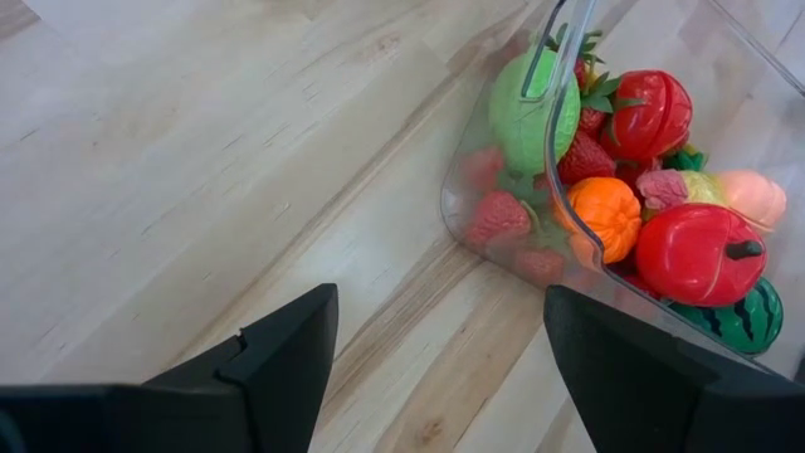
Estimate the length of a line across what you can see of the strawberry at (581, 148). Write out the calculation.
Actual span ~ 2.7 cm
Opposite edges: (578, 131), (588, 176)
Span in the image = sqrt((588 - 578)**2 + (176 - 131)**2) = 46 px
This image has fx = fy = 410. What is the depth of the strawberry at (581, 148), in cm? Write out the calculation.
Distance from the camera = focal length * actual span / span in the image = 410 * 2.7 / 46 = 24.1 cm
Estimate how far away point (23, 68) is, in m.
0.17
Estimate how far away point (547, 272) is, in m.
0.23
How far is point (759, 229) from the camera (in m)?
0.28
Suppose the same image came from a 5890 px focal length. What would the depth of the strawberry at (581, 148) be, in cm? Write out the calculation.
Distance from the camera = focal length * actual span / span in the image = 5890 * 2.7 / 46 = 345.7 cm
